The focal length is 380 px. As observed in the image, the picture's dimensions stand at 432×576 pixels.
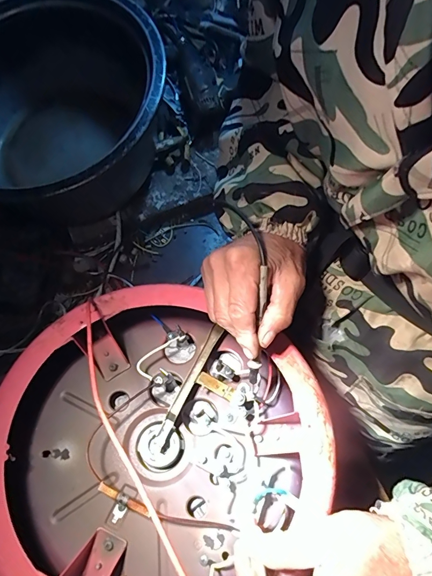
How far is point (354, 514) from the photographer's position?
256 millimetres

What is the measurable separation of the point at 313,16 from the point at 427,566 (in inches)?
13.42

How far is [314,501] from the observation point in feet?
0.96

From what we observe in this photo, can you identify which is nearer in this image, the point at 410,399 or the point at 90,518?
the point at 90,518

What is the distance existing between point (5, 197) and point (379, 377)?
496 mm

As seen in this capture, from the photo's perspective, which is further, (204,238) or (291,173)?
(204,238)

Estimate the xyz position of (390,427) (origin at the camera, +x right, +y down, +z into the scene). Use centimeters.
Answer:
(20.0, 16.1, 43.0)

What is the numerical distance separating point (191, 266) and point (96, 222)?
17.9cm

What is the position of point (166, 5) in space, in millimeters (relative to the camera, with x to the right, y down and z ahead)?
(-108, -592, 856)

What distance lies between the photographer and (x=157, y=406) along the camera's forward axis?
1.259 feet

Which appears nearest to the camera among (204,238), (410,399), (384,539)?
(384,539)

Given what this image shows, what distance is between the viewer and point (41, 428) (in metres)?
0.37

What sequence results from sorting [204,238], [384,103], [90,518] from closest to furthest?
1. [384,103]
2. [90,518]
3. [204,238]

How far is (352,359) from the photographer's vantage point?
395 millimetres

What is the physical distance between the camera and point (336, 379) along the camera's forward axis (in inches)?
17.18

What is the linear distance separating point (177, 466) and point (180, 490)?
0.02 meters

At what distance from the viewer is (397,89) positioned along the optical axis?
195 mm

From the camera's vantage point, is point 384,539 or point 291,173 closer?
point 384,539

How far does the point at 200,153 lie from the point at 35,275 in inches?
14.32

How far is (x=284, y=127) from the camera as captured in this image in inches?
14.36

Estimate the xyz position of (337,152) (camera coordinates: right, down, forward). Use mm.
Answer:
(81, -89, 265)

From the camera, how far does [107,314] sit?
37.7 centimetres

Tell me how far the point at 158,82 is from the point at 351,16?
1.237 feet
